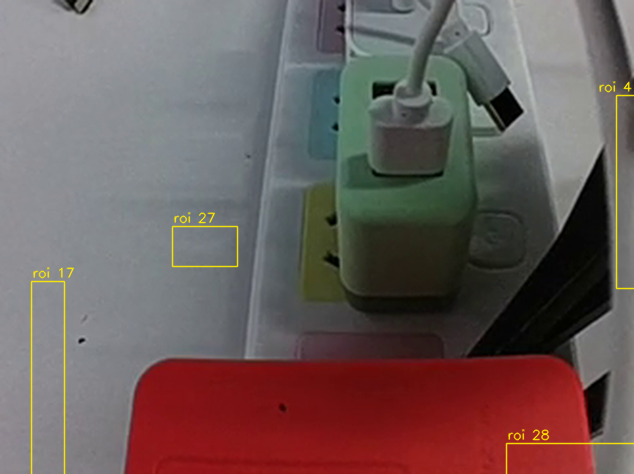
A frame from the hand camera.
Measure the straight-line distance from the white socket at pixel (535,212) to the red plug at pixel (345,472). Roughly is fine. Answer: 10 cm
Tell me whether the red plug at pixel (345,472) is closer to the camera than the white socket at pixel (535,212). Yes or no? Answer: yes
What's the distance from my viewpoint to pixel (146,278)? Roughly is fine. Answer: 20 cm
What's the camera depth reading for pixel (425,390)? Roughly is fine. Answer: 8 cm
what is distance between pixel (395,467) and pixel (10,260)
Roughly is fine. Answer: 17 cm
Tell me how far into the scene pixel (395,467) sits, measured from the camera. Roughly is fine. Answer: 8 cm
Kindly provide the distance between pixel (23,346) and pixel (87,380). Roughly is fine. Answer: 3 cm
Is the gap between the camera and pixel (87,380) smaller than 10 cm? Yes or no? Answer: no
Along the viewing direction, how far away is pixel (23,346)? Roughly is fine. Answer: 19 cm
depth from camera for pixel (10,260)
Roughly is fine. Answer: 21 cm
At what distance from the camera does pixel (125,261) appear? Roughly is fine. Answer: 20 cm
